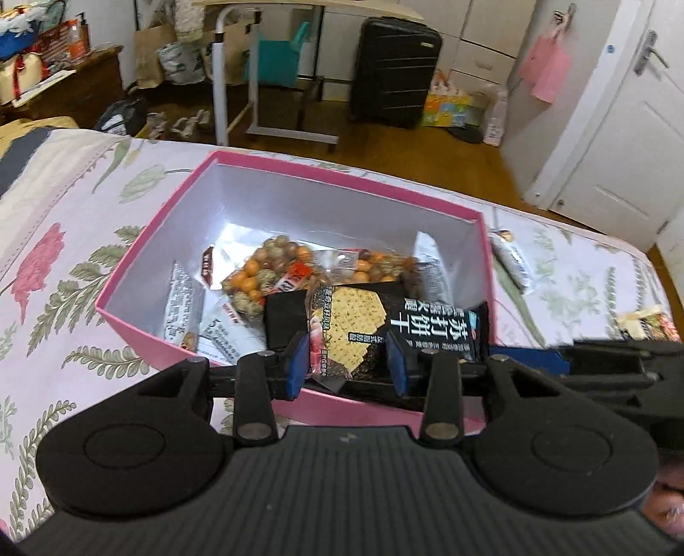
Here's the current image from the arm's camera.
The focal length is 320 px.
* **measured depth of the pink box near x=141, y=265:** 23 cm
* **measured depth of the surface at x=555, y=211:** 128 cm
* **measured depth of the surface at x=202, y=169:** 29 cm
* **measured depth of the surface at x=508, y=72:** 137 cm
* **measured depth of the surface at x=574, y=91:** 89 cm
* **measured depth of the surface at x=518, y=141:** 137 cm
